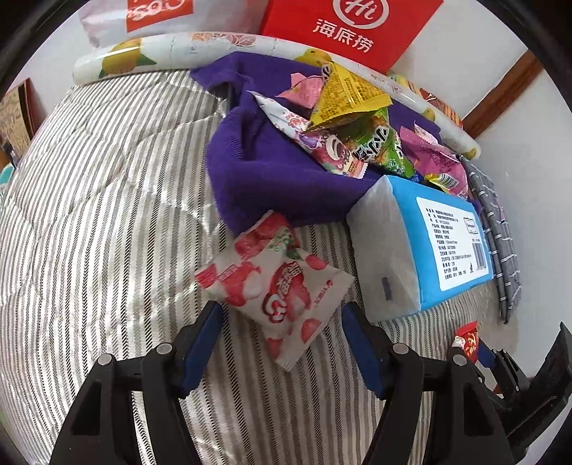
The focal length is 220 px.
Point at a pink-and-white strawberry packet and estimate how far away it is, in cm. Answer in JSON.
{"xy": [275, 283], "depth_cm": 11.5}
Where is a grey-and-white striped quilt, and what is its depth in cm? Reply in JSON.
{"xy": [107, 200], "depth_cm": 11.9}
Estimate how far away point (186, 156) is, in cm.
15.3
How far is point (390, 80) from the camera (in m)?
0.24
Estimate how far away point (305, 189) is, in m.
0.13
